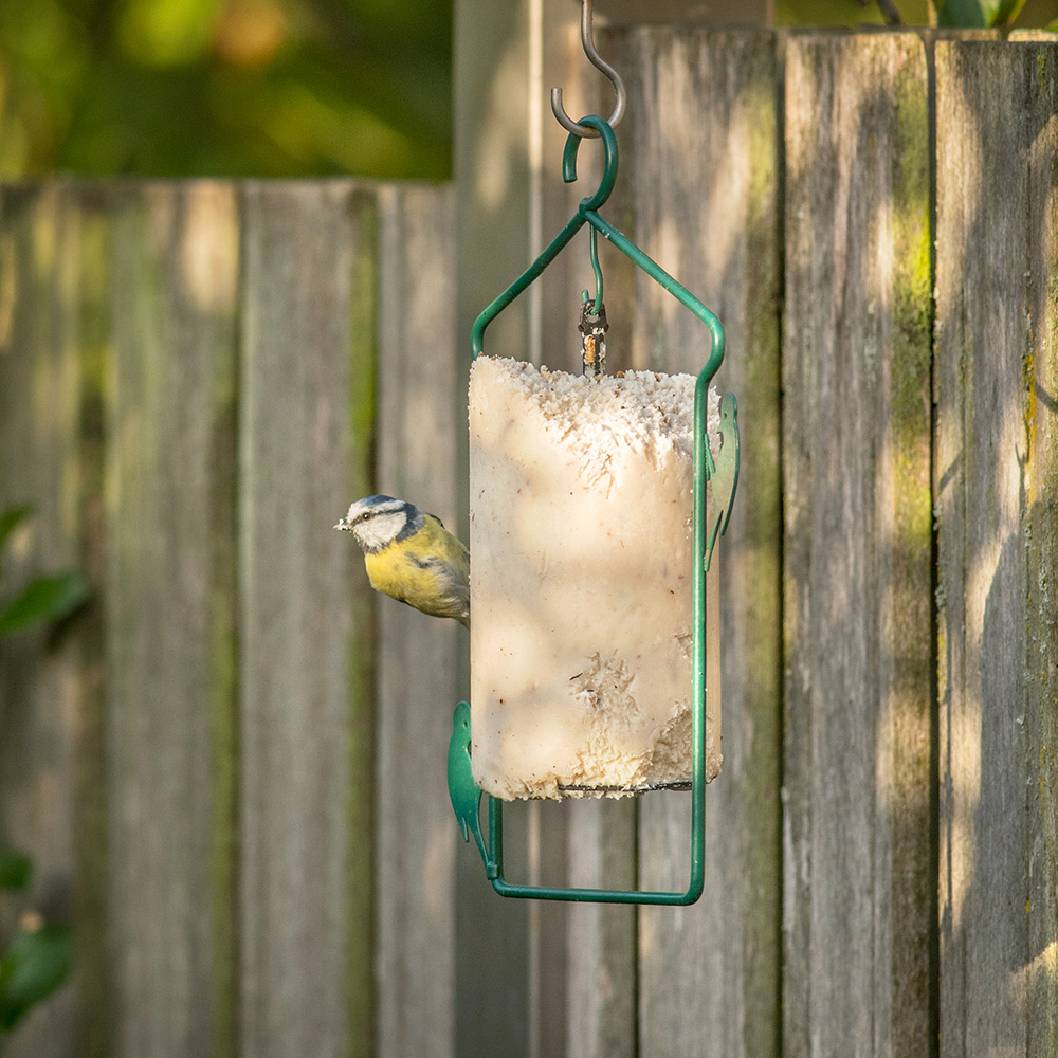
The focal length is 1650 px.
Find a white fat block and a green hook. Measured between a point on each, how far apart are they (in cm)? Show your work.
White fat block: pixel (584, 582), depth ≈ 45.8 cm
Green hook: pixel (606, 163), depth ≈ 45.0 cm
Difference across the image ≈ 11.5 cm
Depth difference = 45.8 - 45.0 = 0.8 cm
Total distance = sqrt(difference across the image^2 + depth difference^2) = sqrt(11.5^2 + 0.8^2) = 11.5 cm
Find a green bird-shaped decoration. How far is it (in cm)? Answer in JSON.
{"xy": [723, 474], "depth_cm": 46.0}
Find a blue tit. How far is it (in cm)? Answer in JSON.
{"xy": [412, 555], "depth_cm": 53.8}
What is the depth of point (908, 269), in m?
0.60
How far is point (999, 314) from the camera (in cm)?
58.9
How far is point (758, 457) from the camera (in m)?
0.61
